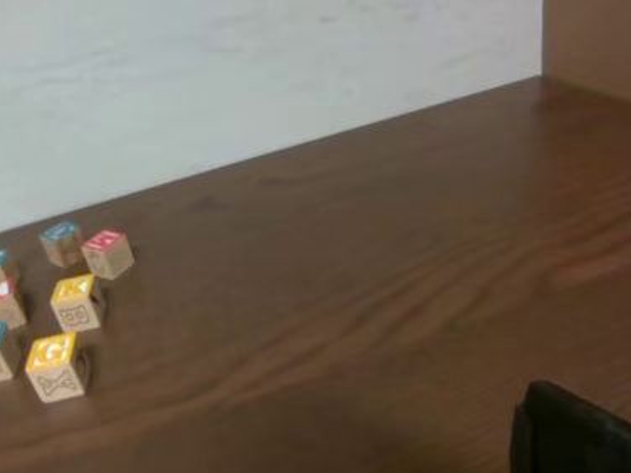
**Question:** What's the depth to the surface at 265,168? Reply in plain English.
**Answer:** The camera is separated from the surface at 265,168 by 24.4 inches.

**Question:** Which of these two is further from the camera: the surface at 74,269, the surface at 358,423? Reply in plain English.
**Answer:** Checking the surface at 74,269 against the surface at 358,423, the farther from the camera turns out to be the surface at 74,269.

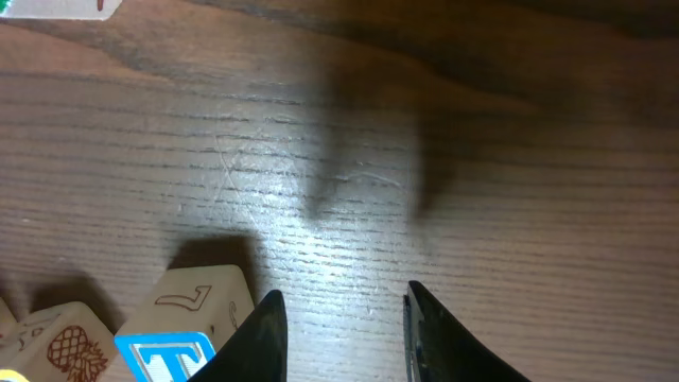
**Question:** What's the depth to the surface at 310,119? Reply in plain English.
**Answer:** The camera is separated from the surface at 310,119 by 3.9 inches.

